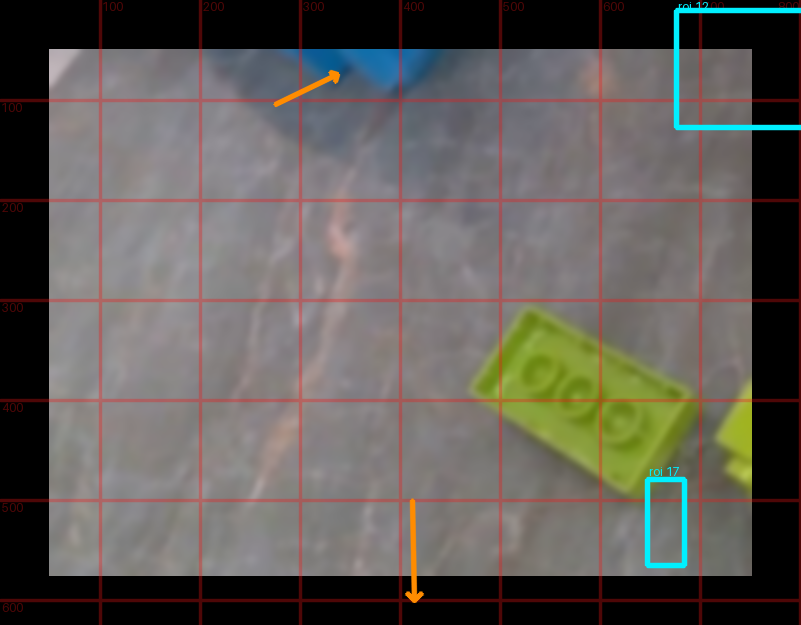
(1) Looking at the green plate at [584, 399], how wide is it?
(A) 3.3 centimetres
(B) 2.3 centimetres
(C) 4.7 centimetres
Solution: (A)
